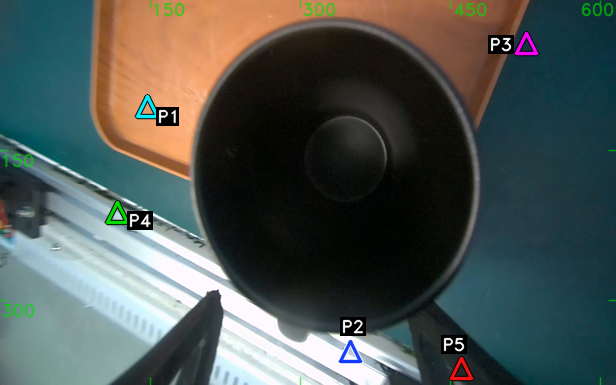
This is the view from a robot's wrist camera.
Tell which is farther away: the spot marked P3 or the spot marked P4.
spot marked P4
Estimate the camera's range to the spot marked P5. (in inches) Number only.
2.4
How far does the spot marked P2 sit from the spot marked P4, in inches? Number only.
10.4
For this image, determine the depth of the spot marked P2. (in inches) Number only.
7.4
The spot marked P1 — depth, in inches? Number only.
7.8
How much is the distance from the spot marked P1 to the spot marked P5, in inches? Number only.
10.3
